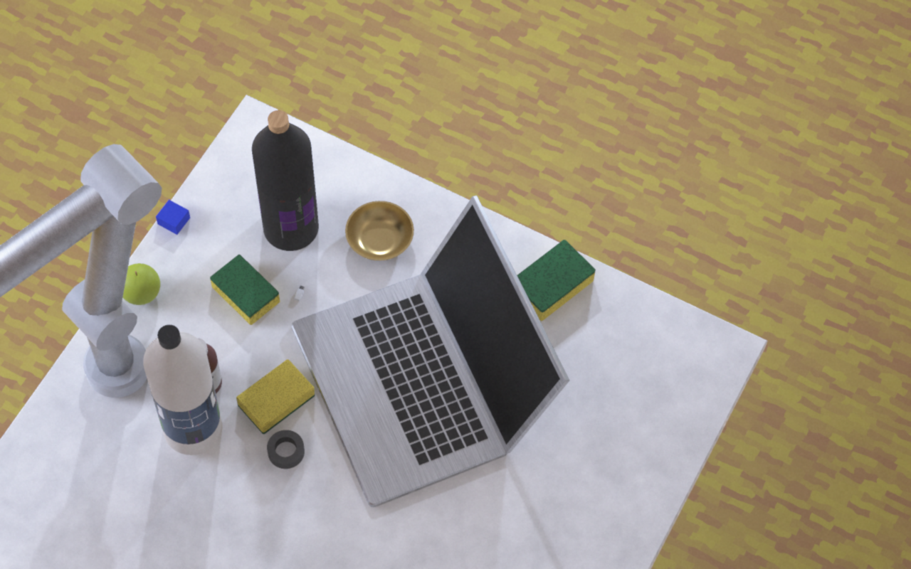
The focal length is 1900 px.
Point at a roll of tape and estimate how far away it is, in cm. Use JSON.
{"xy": [284, 438], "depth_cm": 280.7}
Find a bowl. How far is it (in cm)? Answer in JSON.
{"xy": [379, 230], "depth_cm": 298.8}
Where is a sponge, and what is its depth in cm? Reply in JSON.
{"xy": [556, 278], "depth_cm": 291.7}
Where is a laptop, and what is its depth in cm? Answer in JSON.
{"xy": [434, 365], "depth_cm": 286.9}
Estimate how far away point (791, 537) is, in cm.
355.0
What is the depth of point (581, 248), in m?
3.834
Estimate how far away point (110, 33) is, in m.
4.064
